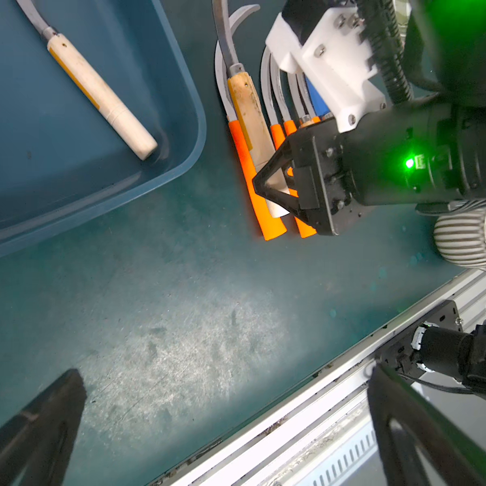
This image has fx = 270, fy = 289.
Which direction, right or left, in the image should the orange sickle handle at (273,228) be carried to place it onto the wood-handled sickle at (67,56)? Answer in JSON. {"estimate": "left"}
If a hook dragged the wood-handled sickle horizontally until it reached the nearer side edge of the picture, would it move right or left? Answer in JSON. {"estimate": "left"}
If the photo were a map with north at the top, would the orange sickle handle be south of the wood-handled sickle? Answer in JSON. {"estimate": "yes"}
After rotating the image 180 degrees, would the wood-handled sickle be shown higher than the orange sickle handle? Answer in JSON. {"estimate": "no"}
